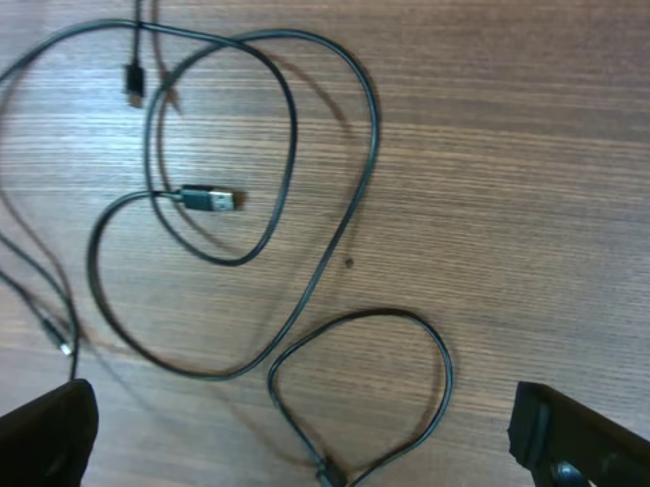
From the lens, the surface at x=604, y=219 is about 218 millimetres away.
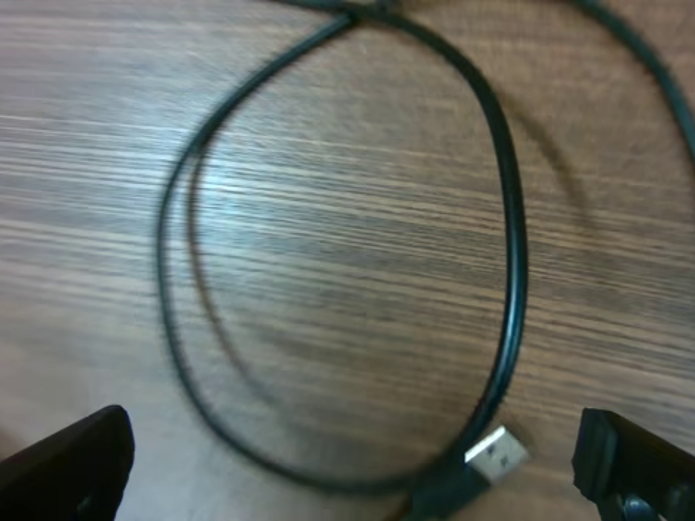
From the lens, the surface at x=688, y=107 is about 111 millimetres away.
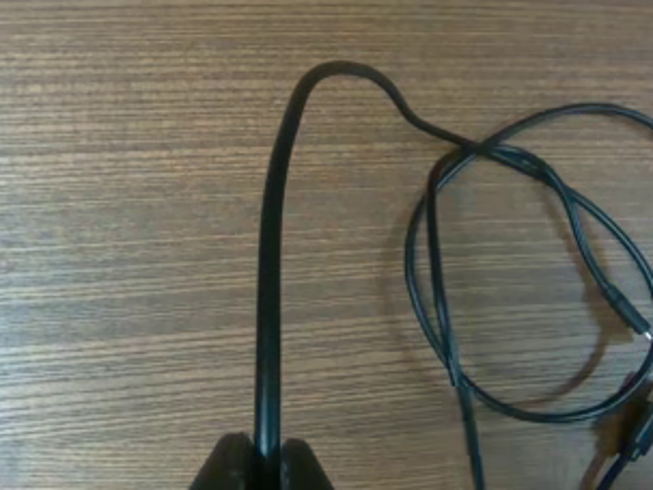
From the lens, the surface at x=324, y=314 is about 261 millimetres away.
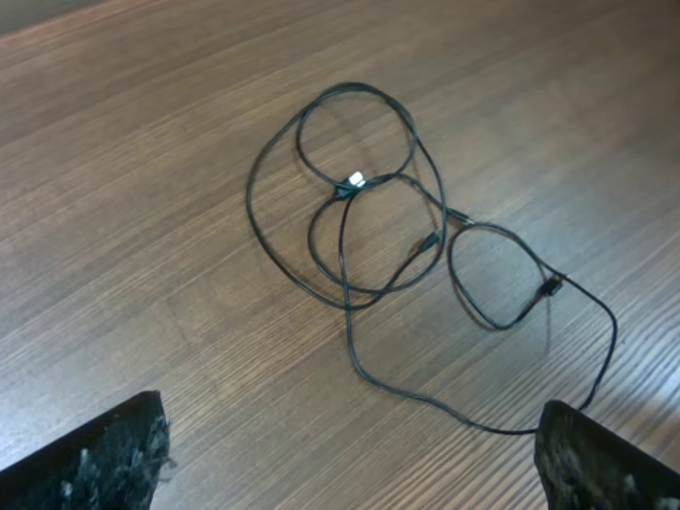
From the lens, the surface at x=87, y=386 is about 351 millimetres away.
